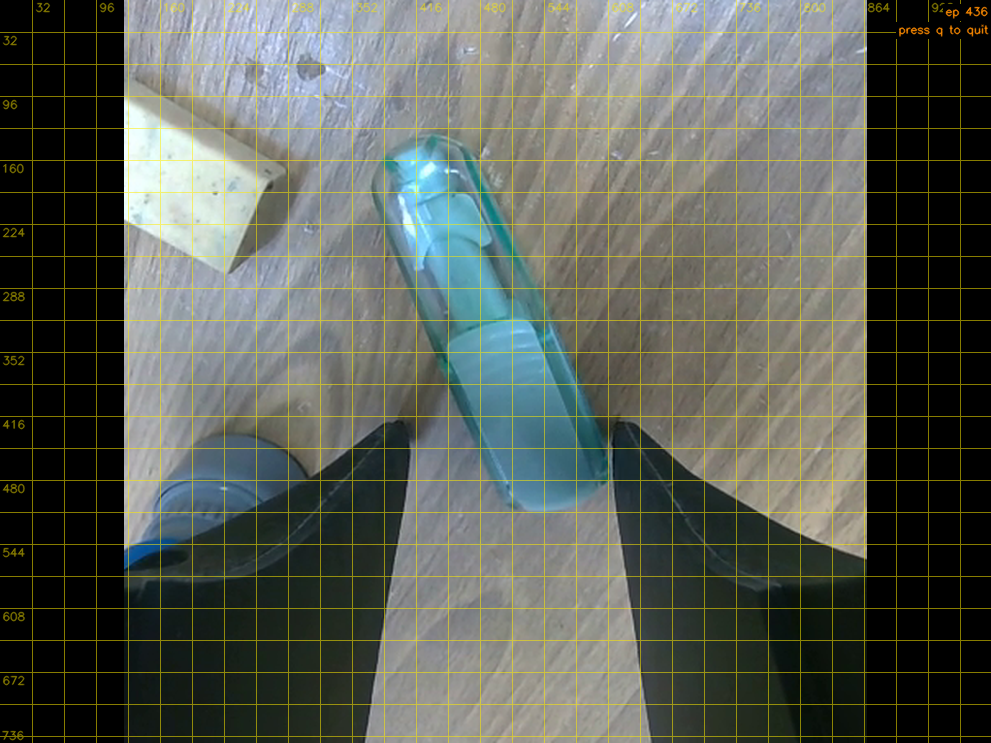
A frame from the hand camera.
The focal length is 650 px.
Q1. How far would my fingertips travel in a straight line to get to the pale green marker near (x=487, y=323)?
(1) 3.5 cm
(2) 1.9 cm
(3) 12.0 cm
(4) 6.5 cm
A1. (1) 3.5 cm

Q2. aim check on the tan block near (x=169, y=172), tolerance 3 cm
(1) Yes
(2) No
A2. (2) No

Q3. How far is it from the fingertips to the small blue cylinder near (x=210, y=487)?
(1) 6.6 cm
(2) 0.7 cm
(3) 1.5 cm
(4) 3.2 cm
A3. (1) 6.6 cm

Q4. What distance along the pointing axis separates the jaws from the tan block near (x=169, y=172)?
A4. 1.8 cm

